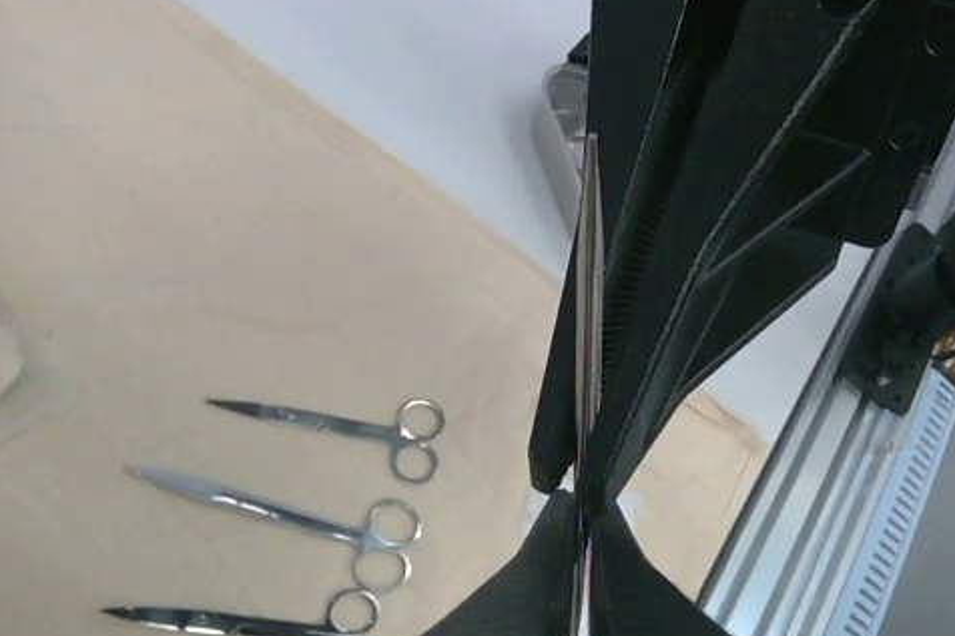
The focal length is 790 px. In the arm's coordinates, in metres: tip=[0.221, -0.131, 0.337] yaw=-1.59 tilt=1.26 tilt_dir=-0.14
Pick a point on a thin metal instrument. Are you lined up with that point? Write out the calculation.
Thin metal instrument: pixel (330, 634)
Where the gripper would land, going straight down: (581, 522)
Error right in the image ≈ -0.022 m
Error up in the image ≈ 0.007 m, after correcting for the viewing angle (in raw pixels, the point is below the landing spot)
Image right, in the arm's axes = (cos(yaw), sin(yaw)) = (cos(-1.59), sin(-1.59)) = (-0.019, -1.000)
Image up, in the arm's axes = (-sin(yaw), cos(yaw)) = (1.000, -0.019)
Move = error right * image right + error up * image up = -0.022 * (-0.019, -1.000) + 0.007 * (1.000, -0.019) = (0.007, 0.022) m
New position = tip + move = (0.221, -0.131) + (0.007, 0.022) = (0.228, -0.109) m
Length of the move = sqrt(0.007^2 + 0.022^2) = 0.023 m
Lined up (within 0.02 m)? 0.023 >= 0.02, so no
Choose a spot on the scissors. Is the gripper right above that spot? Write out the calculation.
Scissors: pixel (416, 460)
Where the gripper would land, going straight down: (581, 522)
Error right in the image ≈ 0.016 m, after correcting for the viewing angle (in raw pixels, the point is left of the landing spot)
Error up in the image ≈ 0.111 m
Image right, in the arm's axes = (cos(yaw), sin(yaw)) = (cos(-1.59), sin(-1.59)) = (-0.019, -1.000)
Image up, in the arm's axes = (-sin(yaw), cos(yaw)) = (1.000, -0.019)
Move = error right * image right + error up * image up = 0.016 * (-0.019, -1.000) + 0.111 * (1.000, -0.019) = (0.111, -0.018) m
New position = tip + move = (0.221, -0.131) + (0.111, -0.018) = (0.332, -0.149) m
Length of the move = sqrt(0.111^2 + (-0.018)^2) = 0.112 m
Lined up (within 0.02 m)? 0.112 >= 0.02, so no
